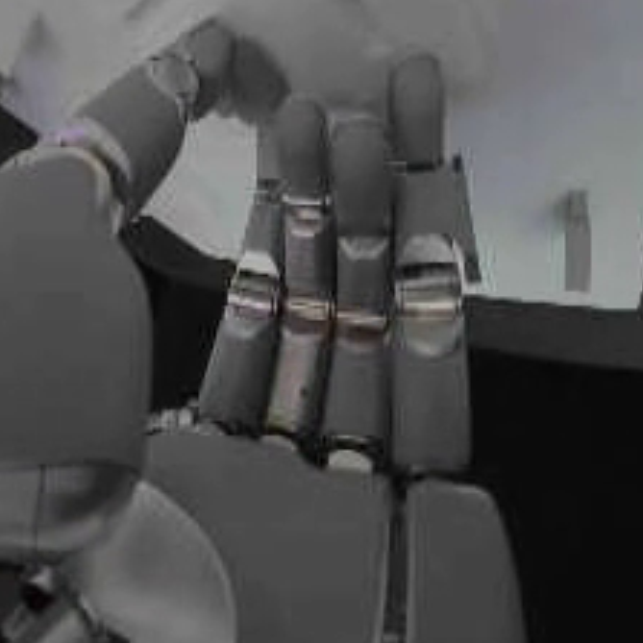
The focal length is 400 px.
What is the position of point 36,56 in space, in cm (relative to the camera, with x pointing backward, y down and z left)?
(-14.6, -11.2, 14.9)

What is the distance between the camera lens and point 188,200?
268 mm

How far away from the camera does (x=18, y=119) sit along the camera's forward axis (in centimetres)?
25.1

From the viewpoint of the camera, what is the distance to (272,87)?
0.125 m

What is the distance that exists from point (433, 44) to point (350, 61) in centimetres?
2.6

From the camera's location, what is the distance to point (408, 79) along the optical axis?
0.327ft

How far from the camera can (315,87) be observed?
0.120m

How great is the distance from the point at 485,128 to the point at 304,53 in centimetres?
6.6

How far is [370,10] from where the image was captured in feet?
0.287

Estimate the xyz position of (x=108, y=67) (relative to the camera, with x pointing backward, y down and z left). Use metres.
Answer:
(-0.144, -0.094, 0.096)

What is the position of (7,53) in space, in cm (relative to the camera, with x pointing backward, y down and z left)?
(-11.6, -9.5, 13.8)

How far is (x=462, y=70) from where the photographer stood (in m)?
0.099

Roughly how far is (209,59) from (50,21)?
96mm

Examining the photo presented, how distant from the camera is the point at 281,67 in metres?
0.114

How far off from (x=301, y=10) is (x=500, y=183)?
9.9 cm

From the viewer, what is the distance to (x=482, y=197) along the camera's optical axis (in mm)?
163
